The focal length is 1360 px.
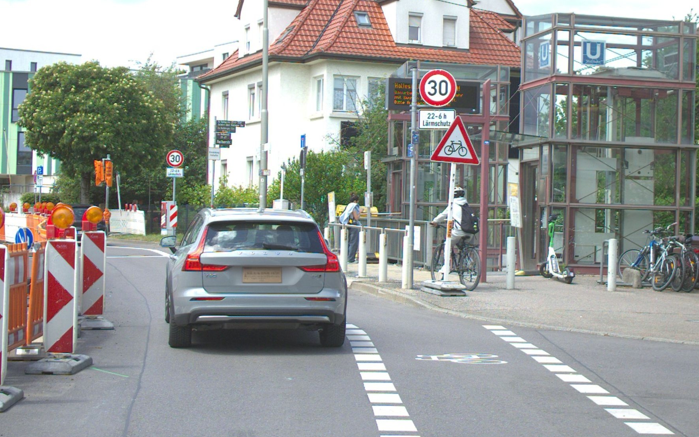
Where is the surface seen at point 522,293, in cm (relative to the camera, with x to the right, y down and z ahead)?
(276, 118, 2164)

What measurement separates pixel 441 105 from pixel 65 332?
34.3 feet

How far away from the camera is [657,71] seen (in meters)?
26.0

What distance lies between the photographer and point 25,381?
11690 millimetres

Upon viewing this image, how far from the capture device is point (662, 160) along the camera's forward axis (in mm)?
26182

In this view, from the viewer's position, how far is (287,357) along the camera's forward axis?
13818 millimetres

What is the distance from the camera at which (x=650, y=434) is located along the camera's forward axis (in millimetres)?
9428

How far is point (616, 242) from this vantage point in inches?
1018

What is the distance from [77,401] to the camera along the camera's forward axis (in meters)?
10.4

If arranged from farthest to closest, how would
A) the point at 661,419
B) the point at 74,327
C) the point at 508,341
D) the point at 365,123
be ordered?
1. the point at 365,123
2. the point at 508,341
3. the point at 74,327
4. the point at 661,419

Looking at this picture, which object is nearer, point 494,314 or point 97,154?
point 494,314

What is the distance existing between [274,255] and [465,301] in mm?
7476

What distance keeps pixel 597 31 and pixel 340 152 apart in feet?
65.1

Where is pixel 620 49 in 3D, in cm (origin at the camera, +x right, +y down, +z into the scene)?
(516, -319, 2573)

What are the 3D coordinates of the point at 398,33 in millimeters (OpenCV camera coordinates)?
(2046, -7618, 56162)

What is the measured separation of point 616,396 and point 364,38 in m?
44.8

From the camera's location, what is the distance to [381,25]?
56192 mm

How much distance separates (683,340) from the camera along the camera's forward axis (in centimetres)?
1625

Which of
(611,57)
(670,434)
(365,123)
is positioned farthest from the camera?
(365,123)

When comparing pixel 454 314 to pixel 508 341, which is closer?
pixel 508 341

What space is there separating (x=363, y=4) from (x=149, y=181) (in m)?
15.4

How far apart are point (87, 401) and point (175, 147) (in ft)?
159

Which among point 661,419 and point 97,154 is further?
point 97,154
